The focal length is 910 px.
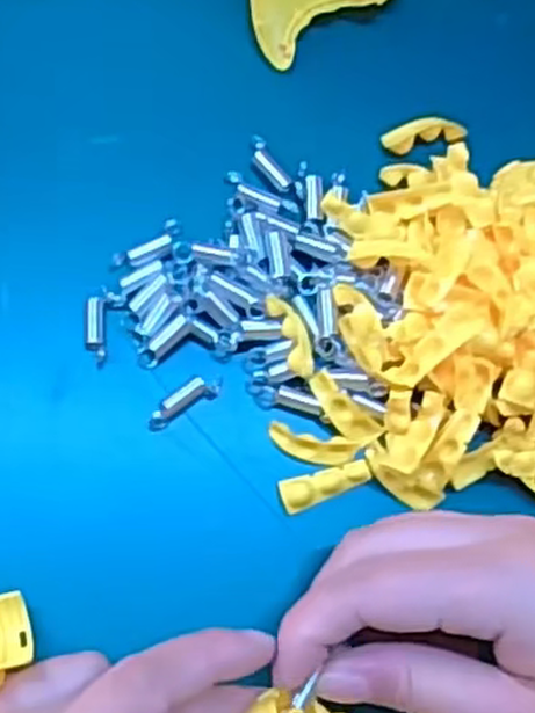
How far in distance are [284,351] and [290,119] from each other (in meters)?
0.11

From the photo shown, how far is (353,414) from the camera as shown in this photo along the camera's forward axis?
0.30m

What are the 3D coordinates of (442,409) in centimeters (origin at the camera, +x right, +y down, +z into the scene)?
(5.7, 1.8, 30.1)

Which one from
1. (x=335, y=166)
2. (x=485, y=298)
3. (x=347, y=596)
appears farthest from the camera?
(x=335, y=166)

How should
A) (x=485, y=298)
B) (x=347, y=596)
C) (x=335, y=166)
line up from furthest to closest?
(x=335, y=166) → (x=485, y=298) → (x=347, y=596)

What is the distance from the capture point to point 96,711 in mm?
225

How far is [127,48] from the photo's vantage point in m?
0.37

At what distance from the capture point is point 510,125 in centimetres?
35.6

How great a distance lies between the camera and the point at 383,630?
24.6cm

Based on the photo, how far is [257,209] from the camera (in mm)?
315

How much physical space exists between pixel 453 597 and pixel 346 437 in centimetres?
8.0

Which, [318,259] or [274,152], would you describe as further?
[274,152]

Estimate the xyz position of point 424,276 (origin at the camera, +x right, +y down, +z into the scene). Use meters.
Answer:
(0.049, -0.024, 0.293)

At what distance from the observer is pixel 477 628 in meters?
0.24

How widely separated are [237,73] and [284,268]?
10.0cm

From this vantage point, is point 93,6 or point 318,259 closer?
point 318,259

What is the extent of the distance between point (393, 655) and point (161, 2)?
25.6 centimetres

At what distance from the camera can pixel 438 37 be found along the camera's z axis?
1.169 ft

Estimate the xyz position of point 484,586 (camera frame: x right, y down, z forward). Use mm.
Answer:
(57, 60, 238)

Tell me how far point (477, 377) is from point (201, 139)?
159 millimetres

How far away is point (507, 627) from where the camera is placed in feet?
0.77

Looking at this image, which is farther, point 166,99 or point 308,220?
point 166,99

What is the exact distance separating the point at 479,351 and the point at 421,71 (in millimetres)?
119
